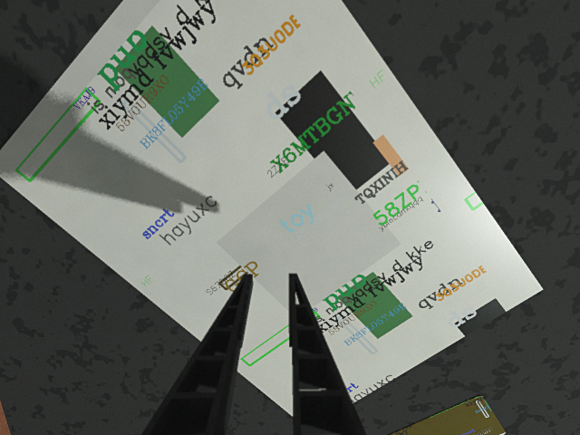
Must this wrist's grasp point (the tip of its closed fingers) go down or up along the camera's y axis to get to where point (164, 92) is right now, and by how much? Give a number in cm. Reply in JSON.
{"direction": "up", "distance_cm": 9.9}

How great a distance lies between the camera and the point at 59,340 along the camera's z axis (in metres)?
0.243

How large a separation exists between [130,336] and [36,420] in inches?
4.97

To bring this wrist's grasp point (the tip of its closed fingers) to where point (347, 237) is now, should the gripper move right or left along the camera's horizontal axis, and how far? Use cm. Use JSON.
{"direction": "right", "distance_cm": 4.7}

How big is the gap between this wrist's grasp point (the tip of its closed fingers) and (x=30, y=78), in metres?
0.169

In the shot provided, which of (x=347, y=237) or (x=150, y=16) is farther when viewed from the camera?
(x=347, y=237)

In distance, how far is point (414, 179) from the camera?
19.8cm

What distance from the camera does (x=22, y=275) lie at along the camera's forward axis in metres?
0.223

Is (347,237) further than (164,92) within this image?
Yes

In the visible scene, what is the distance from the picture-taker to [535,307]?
232 millimetres

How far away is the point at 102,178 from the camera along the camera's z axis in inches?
7.80

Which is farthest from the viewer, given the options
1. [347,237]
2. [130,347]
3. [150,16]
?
[130,347]

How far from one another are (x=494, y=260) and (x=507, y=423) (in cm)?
16.0

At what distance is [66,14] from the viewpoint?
16.7 cm

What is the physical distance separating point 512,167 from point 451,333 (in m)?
0.124

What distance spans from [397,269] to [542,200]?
9.7 centimetres

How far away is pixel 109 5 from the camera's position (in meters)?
0.166

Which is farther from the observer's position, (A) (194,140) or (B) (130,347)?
(B) (130,347)

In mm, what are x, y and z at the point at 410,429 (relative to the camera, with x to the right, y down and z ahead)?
(101, 177, 275)

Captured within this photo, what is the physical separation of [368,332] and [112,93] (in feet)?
0.734

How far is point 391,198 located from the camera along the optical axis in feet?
0.664

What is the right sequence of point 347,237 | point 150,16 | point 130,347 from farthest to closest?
point 130,347, point 347,237, point 150,16

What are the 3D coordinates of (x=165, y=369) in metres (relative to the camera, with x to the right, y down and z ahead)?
(-0.096, 0.116, 0.253)

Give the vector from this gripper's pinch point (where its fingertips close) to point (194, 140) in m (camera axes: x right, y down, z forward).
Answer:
(-0.046, -0.075, 0.026)

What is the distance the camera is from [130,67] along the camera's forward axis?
6.93 inches

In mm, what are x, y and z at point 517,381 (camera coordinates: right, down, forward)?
(177, 128, 257)

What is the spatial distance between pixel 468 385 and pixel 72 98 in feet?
1.102
